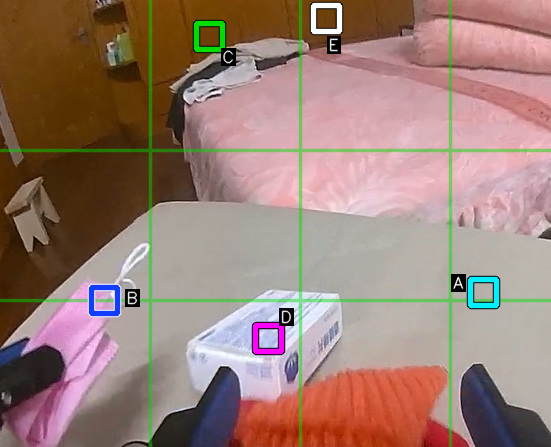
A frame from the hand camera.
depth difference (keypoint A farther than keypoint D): 0.07 metres
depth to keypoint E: 2.99 metres
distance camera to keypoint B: 0.18 metres
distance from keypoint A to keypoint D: 0.18 metres
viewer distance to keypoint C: 2.80 metres
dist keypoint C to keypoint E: 0.94 metres
